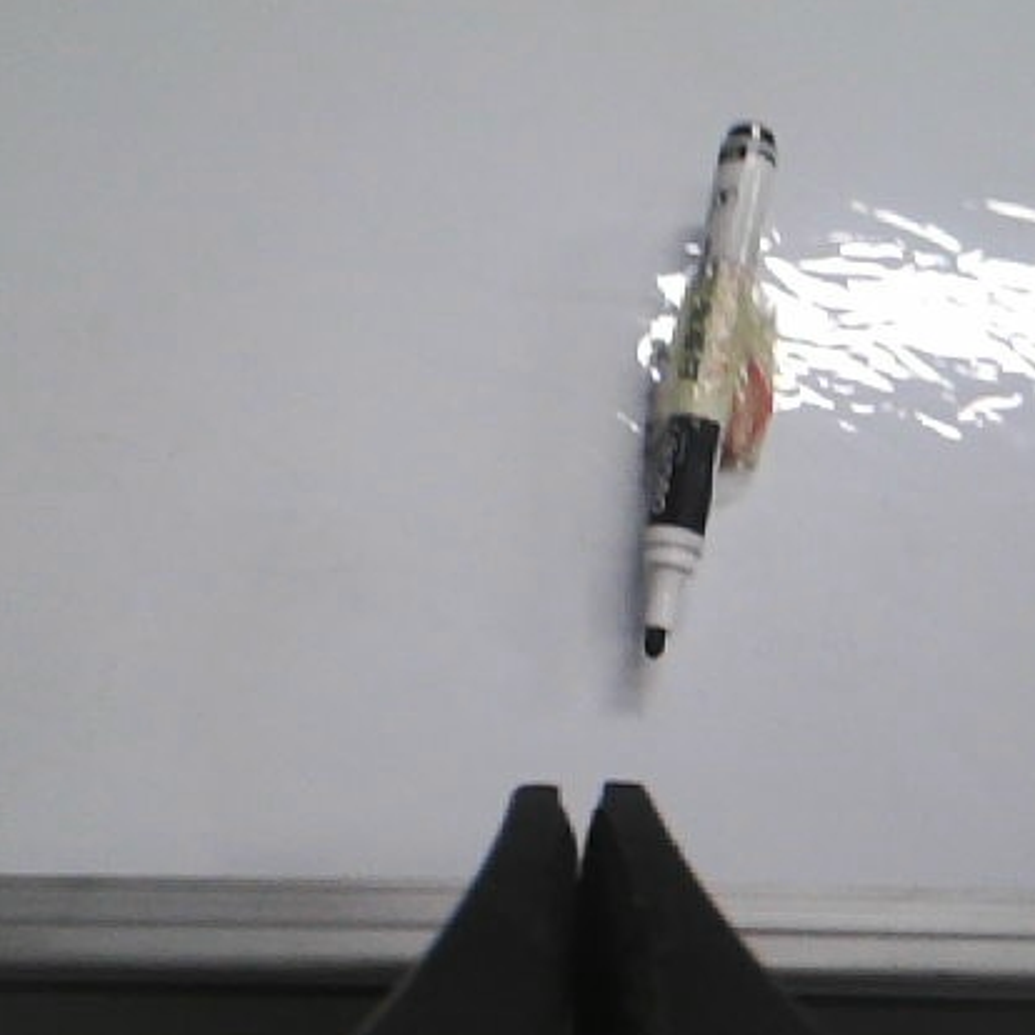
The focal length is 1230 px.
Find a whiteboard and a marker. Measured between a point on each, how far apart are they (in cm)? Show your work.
Whiteboard: pixel (218, 308), depth: about 32.8 cm
Marker: pixel (703, 383), depth: about 29.7 cm
Difference across the image: about 12.8 cm
Depth difference = 32.8 - 29.7 = 3.1 cm
Distance = sqrt(difference across the image^2 + depth difference^2) = sqrt(12.8^2 + 3.1^2) = 13.2 cm
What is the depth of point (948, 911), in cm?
28.2
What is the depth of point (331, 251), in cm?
33.5
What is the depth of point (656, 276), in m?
0.335
